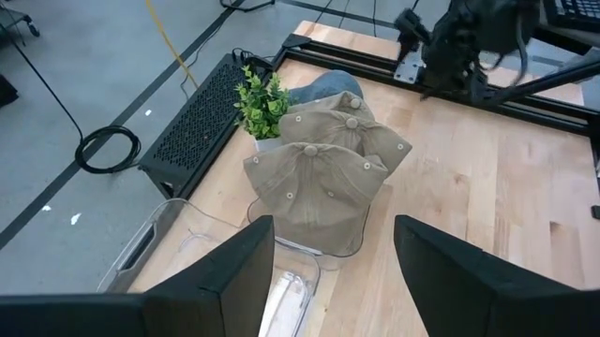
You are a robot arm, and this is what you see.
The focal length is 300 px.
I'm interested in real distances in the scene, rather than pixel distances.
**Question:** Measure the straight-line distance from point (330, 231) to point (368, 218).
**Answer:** 16.1 cm

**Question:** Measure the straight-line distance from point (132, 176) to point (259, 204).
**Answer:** 142.1 cm

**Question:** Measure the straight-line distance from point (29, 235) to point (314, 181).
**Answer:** 165.1 cm

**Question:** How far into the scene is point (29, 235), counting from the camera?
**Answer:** 140.1 cm

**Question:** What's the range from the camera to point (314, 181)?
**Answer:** 40.8 cm

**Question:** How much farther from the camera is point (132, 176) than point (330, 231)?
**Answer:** 117.8 cm

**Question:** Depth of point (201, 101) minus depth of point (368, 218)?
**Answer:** 52.8 cm

